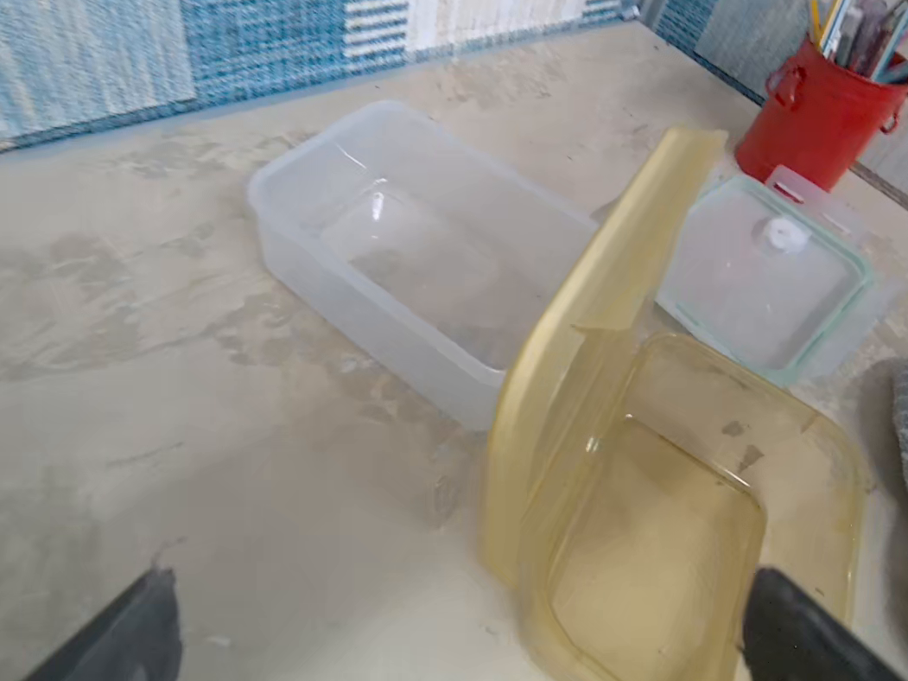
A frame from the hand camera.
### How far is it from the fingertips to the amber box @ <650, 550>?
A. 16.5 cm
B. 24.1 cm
B.

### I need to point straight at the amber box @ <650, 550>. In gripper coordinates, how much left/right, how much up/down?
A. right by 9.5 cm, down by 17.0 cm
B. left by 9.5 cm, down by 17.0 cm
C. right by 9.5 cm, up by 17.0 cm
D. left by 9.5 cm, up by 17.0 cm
A.

